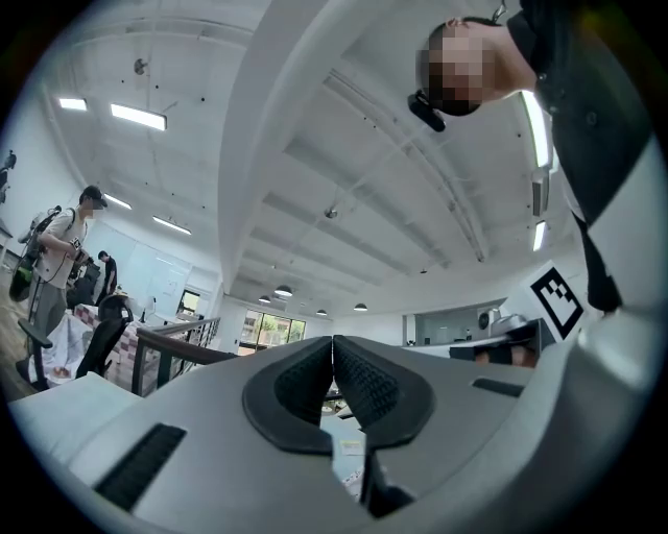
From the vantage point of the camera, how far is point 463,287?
431.9 cm

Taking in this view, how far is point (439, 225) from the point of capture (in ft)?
10.462

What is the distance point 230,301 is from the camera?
6.230 metres

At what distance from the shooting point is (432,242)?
3824 millimetres

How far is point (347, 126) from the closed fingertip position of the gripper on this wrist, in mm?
2462

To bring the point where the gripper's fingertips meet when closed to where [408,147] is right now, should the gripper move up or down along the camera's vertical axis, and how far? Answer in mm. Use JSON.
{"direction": "up", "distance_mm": 1605}

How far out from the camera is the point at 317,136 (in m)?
1.867

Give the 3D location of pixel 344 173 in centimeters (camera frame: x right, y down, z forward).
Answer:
(21.1, -152.1, 243.1)

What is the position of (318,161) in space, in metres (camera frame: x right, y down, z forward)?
(-0.216, -1.634, 2.235)

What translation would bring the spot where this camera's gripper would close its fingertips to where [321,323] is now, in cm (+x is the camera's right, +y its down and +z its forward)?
(-48.1, 268.8, 671.9)

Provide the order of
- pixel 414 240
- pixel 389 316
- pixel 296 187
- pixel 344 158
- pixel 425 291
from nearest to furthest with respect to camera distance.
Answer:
pixel 344 158, pixel 296 187, pixel 414 240, pixel 425 291, pixel 389 316

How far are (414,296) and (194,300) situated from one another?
8.814m

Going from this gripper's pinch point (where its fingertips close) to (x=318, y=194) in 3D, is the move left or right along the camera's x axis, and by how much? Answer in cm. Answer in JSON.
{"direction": "left", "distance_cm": 28.3}

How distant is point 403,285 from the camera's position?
19.538 feet

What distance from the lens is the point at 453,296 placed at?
14.741 ft

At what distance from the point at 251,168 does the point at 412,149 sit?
78.32 inches

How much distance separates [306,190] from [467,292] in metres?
5.661

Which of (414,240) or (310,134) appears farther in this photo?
(414,240)

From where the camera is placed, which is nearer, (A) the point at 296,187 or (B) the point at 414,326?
(A) the point at 296,187

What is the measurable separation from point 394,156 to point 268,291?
23.380 feet

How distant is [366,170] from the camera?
2306mm

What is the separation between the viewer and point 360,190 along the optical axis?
2.708 m

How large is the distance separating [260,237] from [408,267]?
5207 mm

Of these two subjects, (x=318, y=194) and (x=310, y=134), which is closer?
(x=310, y=134)

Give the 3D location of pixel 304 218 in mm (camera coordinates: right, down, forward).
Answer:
(-665, -1067, 3595)

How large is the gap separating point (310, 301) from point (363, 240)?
4224 mm

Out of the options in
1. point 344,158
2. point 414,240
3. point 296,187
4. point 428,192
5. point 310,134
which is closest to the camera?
point 310,134
